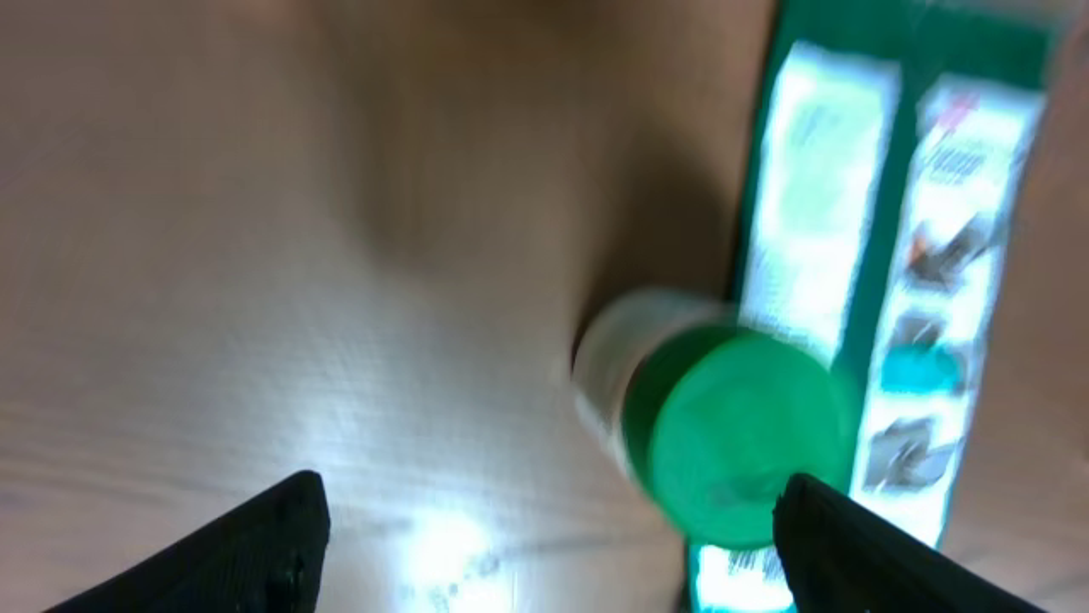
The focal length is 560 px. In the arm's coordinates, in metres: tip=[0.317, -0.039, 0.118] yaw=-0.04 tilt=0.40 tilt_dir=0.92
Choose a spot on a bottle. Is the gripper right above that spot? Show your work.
Bottle: at (732, 433)
Where the gripper would land: (470, 350)
Error right in the picture ≈ 0.066 m
Error up in the picture ≈ -0.010 m
Picture right, in the arm's axes = (cos(yaw), sin(yaw)) = (cos(-0.04), sin(-0.04)) = (0.999, -0.040)
Picture up, in the arm's axes = (-sin(yaw), cos(yaw)) = (0.040, 0.999)
Move = error right × picture right + error up × picture up = 0.066 × (0.999, -0.040) + (-0.010) × (0.040, 0.999) = (0.066, -0.013) m
Goal = tip + move = (0.317, -0.039) + (0.066, -0.013) = (0.383, -0.052) m
Distance to move = √(0.066² + (-0.013)²) = 0.067 m
Lined up (within 0.02 m)? 0.067 ≥ 0.02, so no
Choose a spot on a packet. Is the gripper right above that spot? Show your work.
Packet: at (885, 256)
Where the gripper would land: (470, 350)
Error right in the picture ≈ 0.178 m
Error up in the picture ≈ 0.038 m
Picture right, in the arm's axes = (cos(yaw), sin(yaw)) = (cos(-0.04), sin(-0.04)) = (0.999, -0.040)
Picture up, in the arm's axes = (-sin(yaw), cos(yaw)) = (0.040, 0.999)
Move = error right × picture right + error up × picture up = 0.178 × (0.999, -0.040) + 0.038 × (0.040, 0.999) = (0.179, 0.031) m
Goal = tip + move = (0.317, -0.039) + (0.179, 0.031) = (0.496, -0.008) m
Distance to move = √(0.179² + 0.031²) = 0.182 m
Lined up (within 0.02 m)? 0.182 ≥ 0.02, so no
